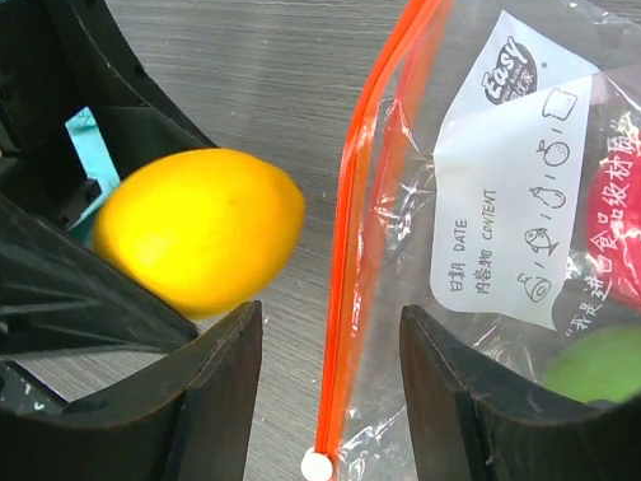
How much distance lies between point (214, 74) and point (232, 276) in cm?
23.7

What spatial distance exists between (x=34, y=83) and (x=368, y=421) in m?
0.207

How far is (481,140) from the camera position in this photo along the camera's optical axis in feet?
0.585

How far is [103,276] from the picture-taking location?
0.544ft

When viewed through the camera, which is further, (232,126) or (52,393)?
(52,393)

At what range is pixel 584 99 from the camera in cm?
16.7

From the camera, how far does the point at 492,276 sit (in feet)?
0.634

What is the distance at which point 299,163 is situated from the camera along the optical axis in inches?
12.57

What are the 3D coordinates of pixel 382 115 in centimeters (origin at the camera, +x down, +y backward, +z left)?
(-4.6, -18.5, -2.3)

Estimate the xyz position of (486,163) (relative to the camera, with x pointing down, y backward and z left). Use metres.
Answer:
(-0.028, -0.180, -0.060)

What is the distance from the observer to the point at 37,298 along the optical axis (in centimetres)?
17.4

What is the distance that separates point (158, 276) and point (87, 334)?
41 millimetres

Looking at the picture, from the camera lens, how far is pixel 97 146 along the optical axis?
0.403 meters

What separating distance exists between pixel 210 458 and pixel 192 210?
0.324ft

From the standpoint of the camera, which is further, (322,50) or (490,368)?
(322,50)

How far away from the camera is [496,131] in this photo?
0.579 feet

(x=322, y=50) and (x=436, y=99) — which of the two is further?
(x=322, y=50)

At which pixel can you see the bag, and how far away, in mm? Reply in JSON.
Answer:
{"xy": [509, 197], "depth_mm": 182}

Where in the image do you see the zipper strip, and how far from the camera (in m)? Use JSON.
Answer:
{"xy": [375, 197], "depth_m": 0.195}
